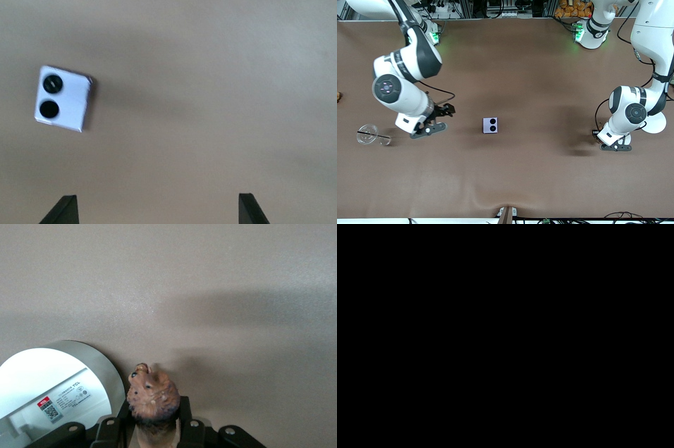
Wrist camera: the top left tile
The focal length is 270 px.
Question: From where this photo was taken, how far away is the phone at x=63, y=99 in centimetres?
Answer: about 39.9 cm

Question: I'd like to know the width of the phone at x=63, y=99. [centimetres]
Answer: about 7.7 cm

